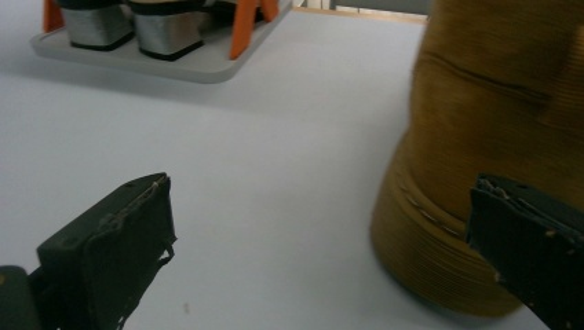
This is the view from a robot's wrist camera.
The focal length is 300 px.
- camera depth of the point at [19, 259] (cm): 16
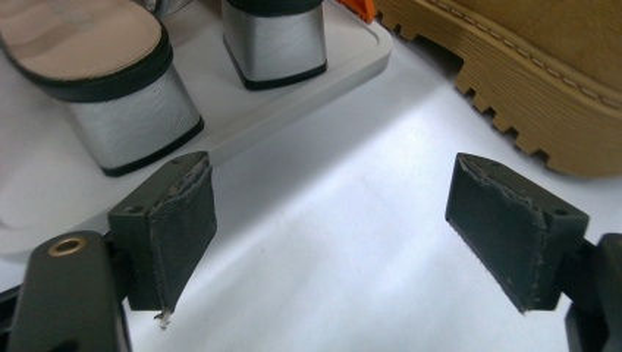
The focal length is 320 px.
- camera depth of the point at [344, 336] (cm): 13
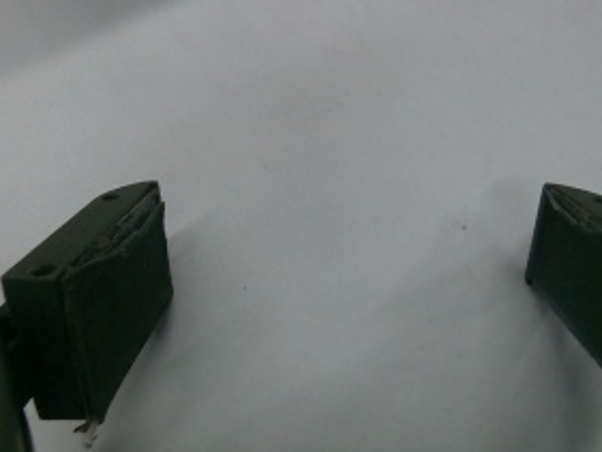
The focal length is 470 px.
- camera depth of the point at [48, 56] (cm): 13
